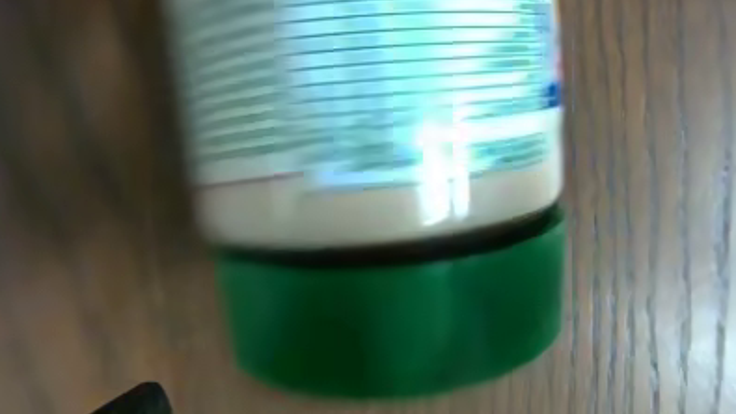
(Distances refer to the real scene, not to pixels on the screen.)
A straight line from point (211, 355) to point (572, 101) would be 0.119 meters long.
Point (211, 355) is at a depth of 0.175 meters.
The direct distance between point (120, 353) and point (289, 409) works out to 0.051 meters.
